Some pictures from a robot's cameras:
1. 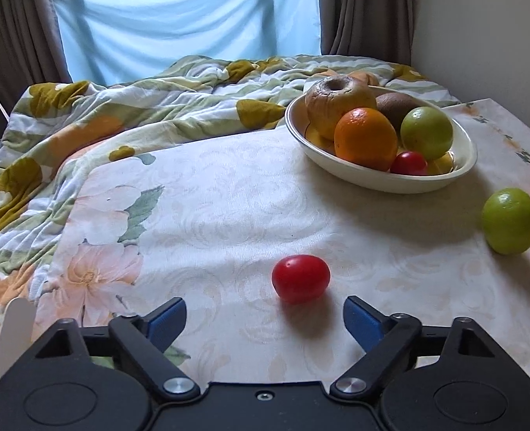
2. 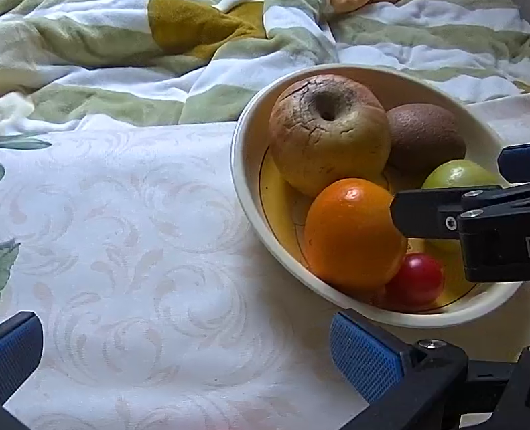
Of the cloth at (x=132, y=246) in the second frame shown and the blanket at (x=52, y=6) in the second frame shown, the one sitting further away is the blanket.
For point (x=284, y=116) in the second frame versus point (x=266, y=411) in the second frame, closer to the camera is point (x=266, y=411) in the second frame.
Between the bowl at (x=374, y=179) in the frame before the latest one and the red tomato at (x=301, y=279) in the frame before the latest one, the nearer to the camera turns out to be the red tomato.
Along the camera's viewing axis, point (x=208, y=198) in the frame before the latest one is 0.246m out.
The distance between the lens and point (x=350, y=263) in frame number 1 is 0.188m.
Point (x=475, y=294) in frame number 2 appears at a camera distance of 0.267m.
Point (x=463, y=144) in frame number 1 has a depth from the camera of 0.244m.
